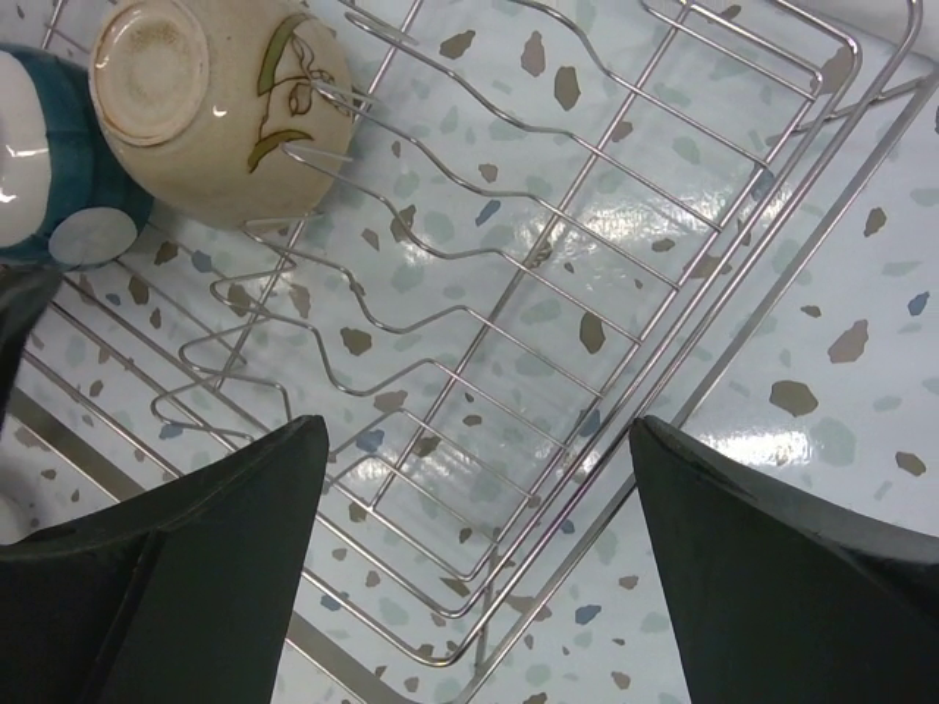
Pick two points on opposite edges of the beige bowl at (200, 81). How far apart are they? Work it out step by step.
Physical size ≈ 10.4 cm
Edge pixels: (97, 114), (351, 114)
Size in pixels = 351 − 97 = 254 px
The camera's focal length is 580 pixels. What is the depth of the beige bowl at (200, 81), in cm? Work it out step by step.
Depth = focal length × physical size / size in pixels = 580 × 10.4 / 254 = 23.7 cm
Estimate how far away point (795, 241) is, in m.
0.262
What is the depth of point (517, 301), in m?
0.296
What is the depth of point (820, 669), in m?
0.070
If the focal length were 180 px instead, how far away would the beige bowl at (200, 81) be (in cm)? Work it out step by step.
Depth = focal length × physical size / size in pixels = 180 × 10.4 / 254 = 7.4 cm
